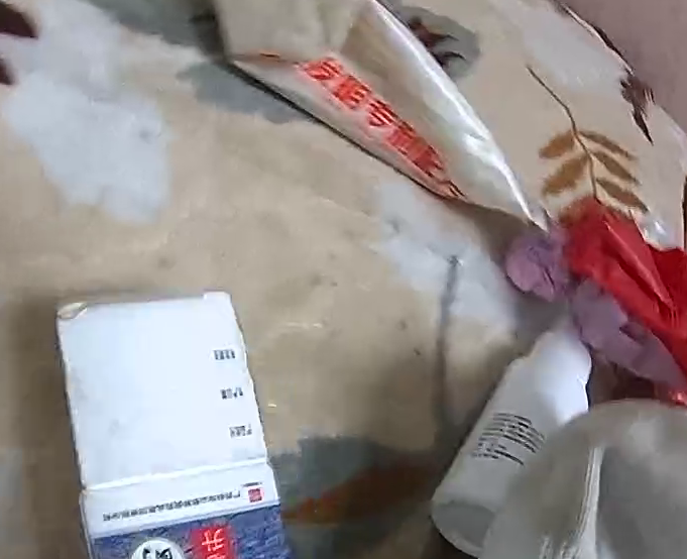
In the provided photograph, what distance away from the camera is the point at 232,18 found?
0.172 meters

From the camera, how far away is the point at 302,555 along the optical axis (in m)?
0.134

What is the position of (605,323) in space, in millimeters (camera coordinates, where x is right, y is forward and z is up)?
(83, 185, -9)

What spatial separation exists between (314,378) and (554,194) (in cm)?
16.3

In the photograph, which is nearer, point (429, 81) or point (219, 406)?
point (219, 406)

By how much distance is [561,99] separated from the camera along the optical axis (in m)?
0.313

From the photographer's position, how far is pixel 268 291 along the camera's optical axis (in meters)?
0.156

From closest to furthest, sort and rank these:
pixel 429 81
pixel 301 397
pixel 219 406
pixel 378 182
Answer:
1. pixel 219 406
2. pixel 301 397
3. pixel 429 81
4. pixel 378 182

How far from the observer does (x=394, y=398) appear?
0.546ft

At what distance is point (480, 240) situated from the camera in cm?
21.3

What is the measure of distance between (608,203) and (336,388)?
0.206 metres

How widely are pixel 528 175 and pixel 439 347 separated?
0.363ft

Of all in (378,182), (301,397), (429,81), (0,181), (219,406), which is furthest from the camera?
(378,182)

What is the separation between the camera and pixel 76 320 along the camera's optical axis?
0.096 m

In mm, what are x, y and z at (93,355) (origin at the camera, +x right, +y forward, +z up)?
(-40, 94, -11)

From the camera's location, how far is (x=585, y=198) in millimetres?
281

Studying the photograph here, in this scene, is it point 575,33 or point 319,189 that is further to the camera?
point 575,33

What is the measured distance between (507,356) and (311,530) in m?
0.095

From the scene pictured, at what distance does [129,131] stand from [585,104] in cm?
27.2

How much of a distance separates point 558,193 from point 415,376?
5.44 inches

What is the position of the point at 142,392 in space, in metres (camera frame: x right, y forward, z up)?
(-0.032, 0.095, -0.018)

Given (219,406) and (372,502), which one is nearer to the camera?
(219,406)

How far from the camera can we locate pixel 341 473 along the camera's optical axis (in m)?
0.148
